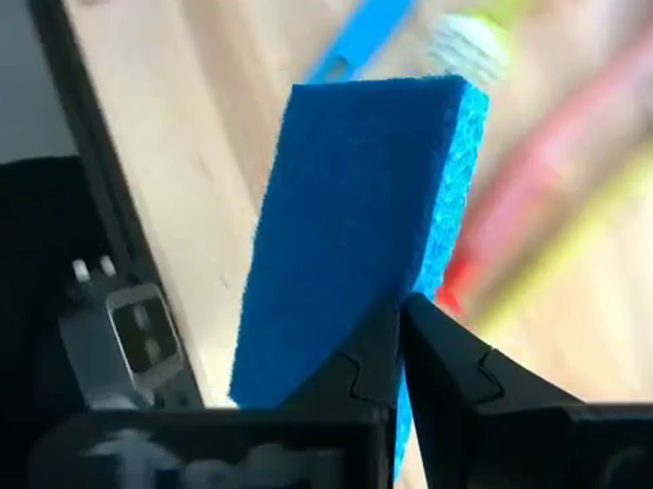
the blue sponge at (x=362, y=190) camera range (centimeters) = 11.4
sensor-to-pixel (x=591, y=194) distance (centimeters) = 23.3
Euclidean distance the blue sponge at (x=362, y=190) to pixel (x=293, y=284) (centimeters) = 3.2
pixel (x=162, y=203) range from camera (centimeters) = 26.0
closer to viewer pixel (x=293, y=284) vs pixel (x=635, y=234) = pixel (x=293, y=284)
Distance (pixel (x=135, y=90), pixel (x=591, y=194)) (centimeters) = 26.3
